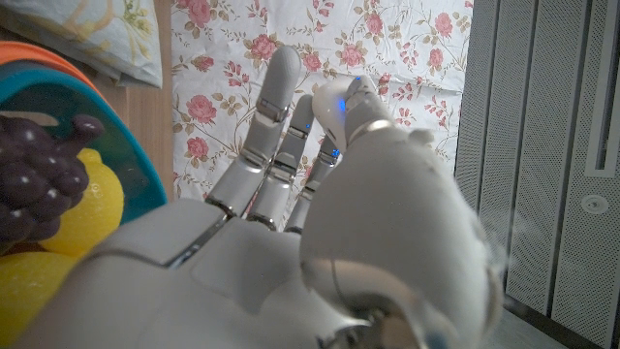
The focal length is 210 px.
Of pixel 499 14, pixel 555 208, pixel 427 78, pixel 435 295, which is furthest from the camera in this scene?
pixel 499 14

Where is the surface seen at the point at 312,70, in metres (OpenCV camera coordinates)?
(-0.005, -0.280, 0.585)

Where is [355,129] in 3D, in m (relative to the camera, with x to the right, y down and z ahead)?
(0.017, -0.021, 0.092)

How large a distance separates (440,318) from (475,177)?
1.709 m

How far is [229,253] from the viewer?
6.5cm

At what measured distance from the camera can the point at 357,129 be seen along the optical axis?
0.091 meters

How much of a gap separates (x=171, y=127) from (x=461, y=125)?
1.696 metres

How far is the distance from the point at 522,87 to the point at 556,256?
0.802 metres

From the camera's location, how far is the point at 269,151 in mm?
111

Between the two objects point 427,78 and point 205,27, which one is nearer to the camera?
point 205,27

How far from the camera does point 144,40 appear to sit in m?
0.272

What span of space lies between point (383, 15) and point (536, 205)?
45.97 inches

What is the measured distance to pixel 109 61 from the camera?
0.244 m

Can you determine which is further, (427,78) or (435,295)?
(427,78)

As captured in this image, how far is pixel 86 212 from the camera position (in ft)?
0.566

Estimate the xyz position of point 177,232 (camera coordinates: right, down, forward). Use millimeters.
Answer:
(-42, 14, 66)

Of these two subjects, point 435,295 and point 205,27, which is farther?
point 205,27

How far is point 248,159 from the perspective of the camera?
109 millimetres

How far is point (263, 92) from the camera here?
0.326 ft

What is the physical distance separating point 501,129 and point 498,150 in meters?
0.114

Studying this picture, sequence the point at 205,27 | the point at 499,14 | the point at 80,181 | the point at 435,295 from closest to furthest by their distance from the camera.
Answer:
the point at 435,295
the point at 80,181
the point at 205,27
the point at 499,14

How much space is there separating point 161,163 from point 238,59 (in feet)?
0.963

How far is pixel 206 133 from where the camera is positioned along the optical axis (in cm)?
55.0
